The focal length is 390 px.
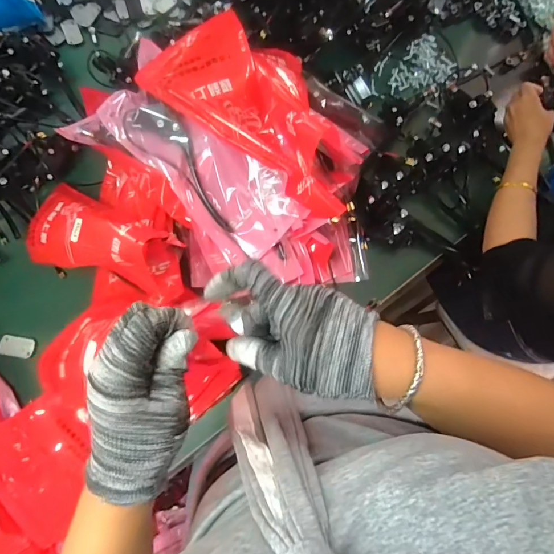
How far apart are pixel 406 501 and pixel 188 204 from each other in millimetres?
438

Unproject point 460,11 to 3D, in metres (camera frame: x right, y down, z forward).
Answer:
(0.346, -0.500, 0.692)

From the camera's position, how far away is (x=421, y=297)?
115.8 cm

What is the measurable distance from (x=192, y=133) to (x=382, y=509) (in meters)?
0.48

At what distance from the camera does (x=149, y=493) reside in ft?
0.91

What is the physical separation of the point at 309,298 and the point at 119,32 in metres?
0.72

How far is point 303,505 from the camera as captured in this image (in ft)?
0.68

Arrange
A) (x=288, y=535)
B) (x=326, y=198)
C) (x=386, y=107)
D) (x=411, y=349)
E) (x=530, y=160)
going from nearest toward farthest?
(x=288, y=535), (x=411, y=349), (x=326, y=198), (x=530, y=160), (x=386, y=107)

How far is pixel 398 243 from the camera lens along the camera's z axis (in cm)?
60.9

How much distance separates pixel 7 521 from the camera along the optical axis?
1.661ft

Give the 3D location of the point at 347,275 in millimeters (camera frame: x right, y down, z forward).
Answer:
(113, -5, 619)

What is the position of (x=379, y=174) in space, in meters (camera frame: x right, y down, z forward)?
(0.174, -0.175, 0.645)

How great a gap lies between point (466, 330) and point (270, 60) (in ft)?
2.08

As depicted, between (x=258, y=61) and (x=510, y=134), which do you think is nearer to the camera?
(x=258, y=61)

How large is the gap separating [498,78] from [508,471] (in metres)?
0.75

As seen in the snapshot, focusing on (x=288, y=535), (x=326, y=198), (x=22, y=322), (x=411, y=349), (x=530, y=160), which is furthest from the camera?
(x=22, y=322)

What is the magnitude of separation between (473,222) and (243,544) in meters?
0.60

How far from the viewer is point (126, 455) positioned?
25.9 centimetres

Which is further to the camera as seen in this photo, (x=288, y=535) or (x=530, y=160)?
(x=530, y=160)

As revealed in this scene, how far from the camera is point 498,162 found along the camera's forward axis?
639mm

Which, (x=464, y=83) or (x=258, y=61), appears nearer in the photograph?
(x=258, y=61)

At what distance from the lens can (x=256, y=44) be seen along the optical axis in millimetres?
650

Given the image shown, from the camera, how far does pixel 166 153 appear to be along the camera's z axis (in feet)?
1.72
